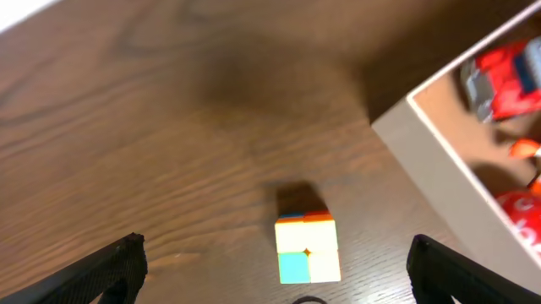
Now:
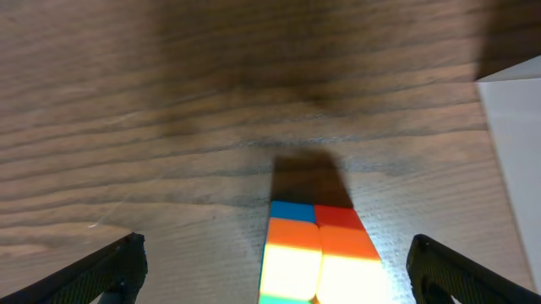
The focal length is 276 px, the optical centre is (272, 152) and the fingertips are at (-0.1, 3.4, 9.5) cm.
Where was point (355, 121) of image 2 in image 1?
[315, 160]
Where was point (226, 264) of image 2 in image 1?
[260, 265]
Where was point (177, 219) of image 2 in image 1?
[228, 239]
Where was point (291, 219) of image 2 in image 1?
[289, 218]
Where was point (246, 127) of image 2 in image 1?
[258, 177]
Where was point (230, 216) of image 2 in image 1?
[258, 231]
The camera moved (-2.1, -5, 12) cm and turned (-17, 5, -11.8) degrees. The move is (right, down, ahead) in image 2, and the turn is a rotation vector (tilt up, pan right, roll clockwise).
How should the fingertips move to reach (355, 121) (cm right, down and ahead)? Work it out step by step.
In image 1: (315, 160)
Lens distortion: small
Without the rotation = (315, 160) rotated by (17, -5, 11.8) degrees = (298, 84)
Shift in x = 298 - 355 = -57 px
Pixels from centre = 298 - 272 = 26 px
Depth = (focal length * move right - pixels from centre * move ahead) / shift = (276 * (-2.1) - 26 * 12) / (-57) = (-579.6 - 312) / (-57) = -891.6 / (-57) = 15.6 cm
Right of the camera = (x - centre x) * depth / focal length = (355 - 272) * 15.6 / 276 = 4.7 cm
Down from the camera = (y - centre y) * depth / focal length = (121 - 152) * 15.6 / 276 = -1.8 cm
From the fingertips = (right, down, depth) - fingertips = (4.7, -1.8, 15.6) - (-0.1, 3.4, 9.5) = (4.8, -5.2, 6.1) cm
Between the fingers? no
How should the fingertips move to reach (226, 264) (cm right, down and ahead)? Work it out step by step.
In image 1: (260, 265)
Lens distortion: small
Without the rotation = (260, 265) rotated by (17, -5, 11.8) degrees = (224, 172)
Shift in y = 172 - 264 = -92 px
Pixels from centre = 172 - 152 = 20 px
Depth = (focal length * move down - pixels from centre * move ahead) / shift = (276 * (-5) - 20 * 12) / (-92) = (-1380 - 240) / (-92) = -1620 / (-92) = 17.6 cm
Right of the camera = (x - centre x) * depth / focal length = (226 - 272) * 17.6 / 276 = -2.9 cm
Down from the camera = (y - centre y) * depth / focal length = (264 - 152) * 17.6 / 276 = 7.1 cm
From the fingertips = (right, down, depth) - fingertips = (-2.9, 7.1, 17.6) - (-0.1, 3.4, 9.5) = (-2.8, 3.7, 8.1) cm
Between the fingers? no
